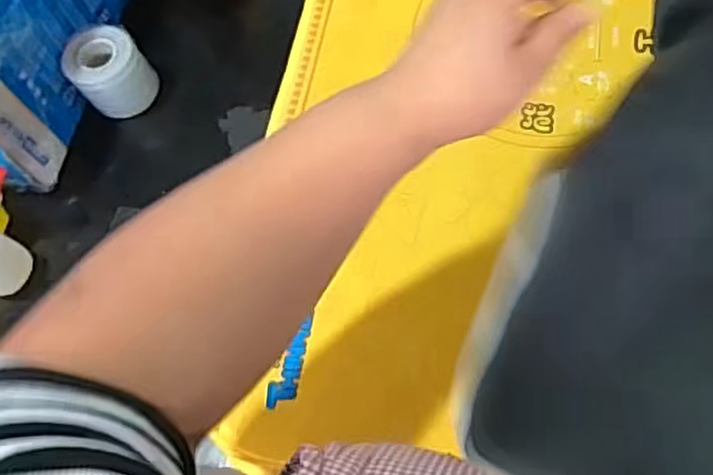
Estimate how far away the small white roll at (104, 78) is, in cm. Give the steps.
Endpoints: (81, 32), (139, 116)
Real size ≈ 10.1 cm
Apparent size = sqrt((139 - 81)^2 + (116 - 32)^2) = 102 px
Focal length ≈ 680 px
Depth = focal length * real size / apparent size = 680 * 10.1 / 102 = 67.3 cm
